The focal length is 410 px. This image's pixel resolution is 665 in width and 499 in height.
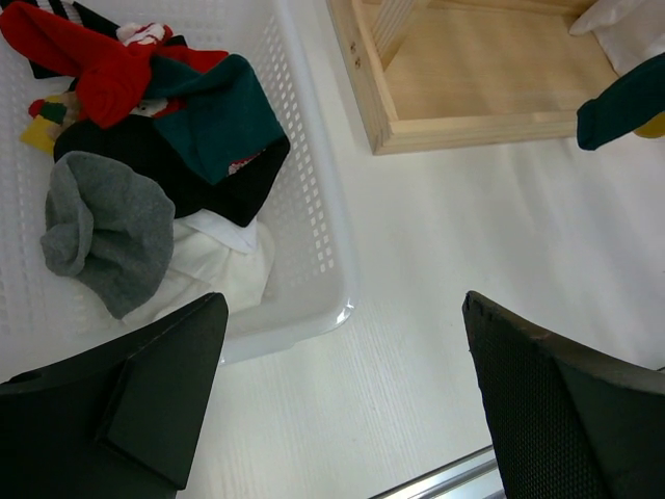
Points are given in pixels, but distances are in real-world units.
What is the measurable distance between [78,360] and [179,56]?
0.377 meters

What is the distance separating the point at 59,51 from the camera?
0.338 metres

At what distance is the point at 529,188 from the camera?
1.791 ft

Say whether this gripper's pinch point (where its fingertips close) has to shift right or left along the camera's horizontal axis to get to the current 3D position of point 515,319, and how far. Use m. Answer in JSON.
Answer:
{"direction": "right", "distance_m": 0.048}

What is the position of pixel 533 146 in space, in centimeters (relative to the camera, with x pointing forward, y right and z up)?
(57.1, 27.7, 14.7)

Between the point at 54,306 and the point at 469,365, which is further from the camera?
the point at 469,365

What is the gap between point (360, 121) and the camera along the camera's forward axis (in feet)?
1.603

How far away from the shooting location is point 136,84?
1.040 ft

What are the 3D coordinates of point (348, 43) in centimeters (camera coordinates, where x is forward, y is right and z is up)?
(49.1, 1.3, 25.2)

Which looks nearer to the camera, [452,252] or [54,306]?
[54,306]

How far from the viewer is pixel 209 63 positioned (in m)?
0.387

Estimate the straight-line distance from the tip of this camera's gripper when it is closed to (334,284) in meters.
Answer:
0.175

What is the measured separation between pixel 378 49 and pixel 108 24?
0.890 feet

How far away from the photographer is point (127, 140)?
1.100 feet

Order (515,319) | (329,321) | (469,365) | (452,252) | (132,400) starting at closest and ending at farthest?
(132,400)
(515,319)
(329,321)
(469,365)
(452,252)

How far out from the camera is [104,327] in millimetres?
338

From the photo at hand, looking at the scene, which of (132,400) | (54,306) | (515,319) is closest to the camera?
(132,400)

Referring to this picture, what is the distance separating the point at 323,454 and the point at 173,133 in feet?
1.032

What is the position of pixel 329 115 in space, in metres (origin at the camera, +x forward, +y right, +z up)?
(0.477, -0.009, 0.158)

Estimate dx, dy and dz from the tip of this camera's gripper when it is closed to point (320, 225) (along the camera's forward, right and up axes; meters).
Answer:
(0.190, -0.015, 0.040)

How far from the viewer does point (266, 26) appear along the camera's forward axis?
1.256 feet

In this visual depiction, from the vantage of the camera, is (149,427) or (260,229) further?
(260,229)

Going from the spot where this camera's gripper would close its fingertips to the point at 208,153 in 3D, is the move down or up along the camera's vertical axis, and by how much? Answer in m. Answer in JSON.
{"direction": "up", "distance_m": 0.099}

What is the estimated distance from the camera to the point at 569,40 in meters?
0.665

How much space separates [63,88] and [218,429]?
1.131 feet

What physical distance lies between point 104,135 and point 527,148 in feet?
1.699

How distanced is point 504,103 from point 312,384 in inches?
18.25
